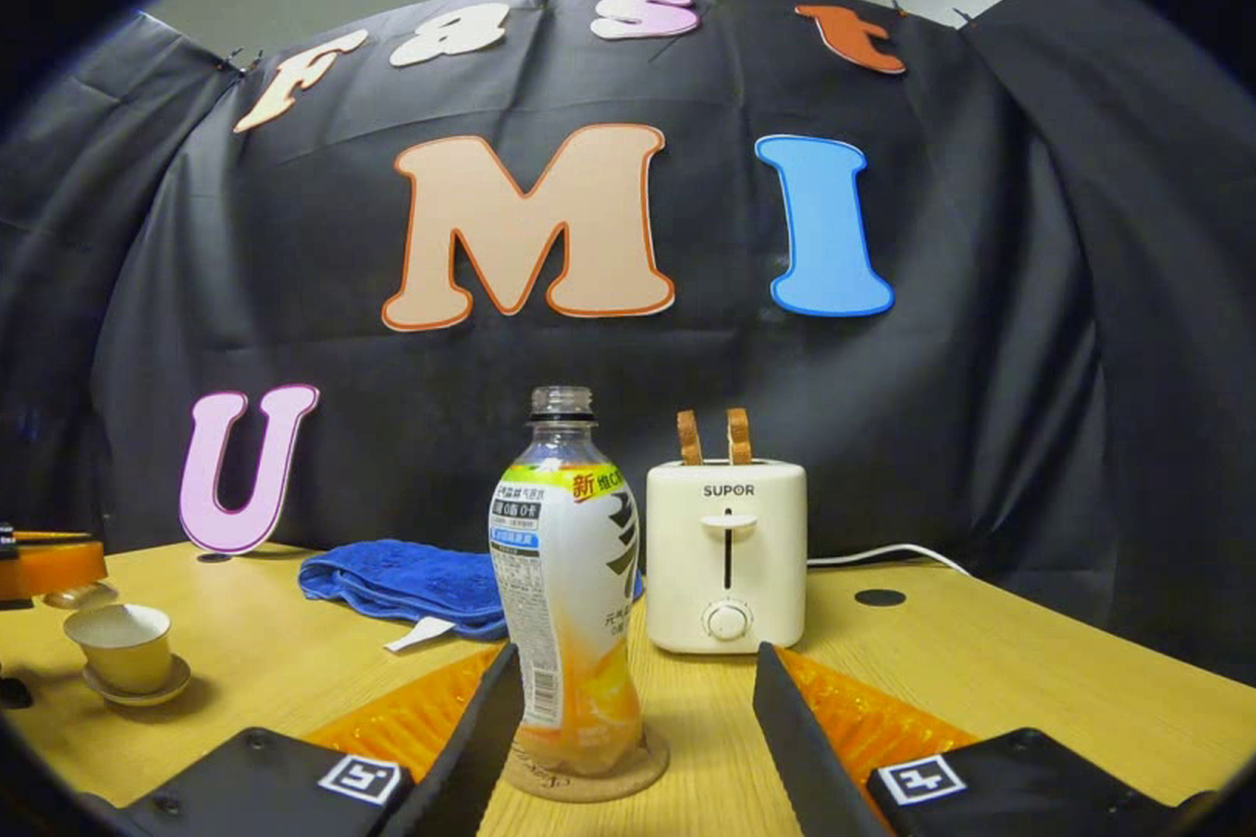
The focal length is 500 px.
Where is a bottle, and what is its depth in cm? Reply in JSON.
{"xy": [562, 503], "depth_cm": 16.3}
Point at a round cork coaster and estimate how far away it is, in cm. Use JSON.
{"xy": [576, 789], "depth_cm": 16.8}
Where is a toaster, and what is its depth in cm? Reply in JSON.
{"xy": [720, 508], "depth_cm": 30.5}
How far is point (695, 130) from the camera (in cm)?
47.1
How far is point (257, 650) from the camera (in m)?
0.260
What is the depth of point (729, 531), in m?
0.300
